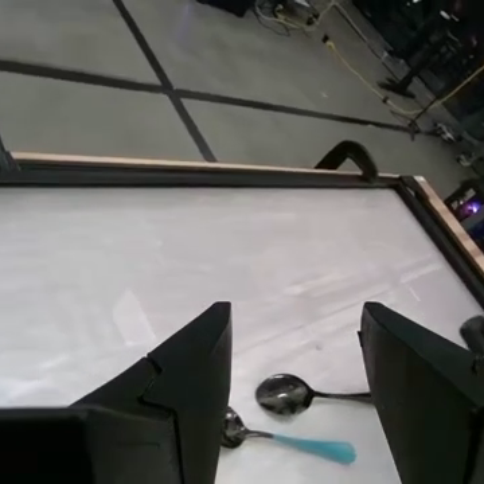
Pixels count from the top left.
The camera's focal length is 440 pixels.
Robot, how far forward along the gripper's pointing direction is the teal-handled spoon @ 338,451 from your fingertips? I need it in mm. Around 216 mm forward.
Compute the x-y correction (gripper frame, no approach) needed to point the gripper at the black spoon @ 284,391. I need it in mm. The gripper should go 14 mm to the right and 208 mm down.
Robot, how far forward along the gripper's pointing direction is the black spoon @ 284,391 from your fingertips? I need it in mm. Around 235 mm forward.
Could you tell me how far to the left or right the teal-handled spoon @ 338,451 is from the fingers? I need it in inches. 2.5 in to the right, approximately.
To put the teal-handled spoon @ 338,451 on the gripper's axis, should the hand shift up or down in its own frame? Go down.
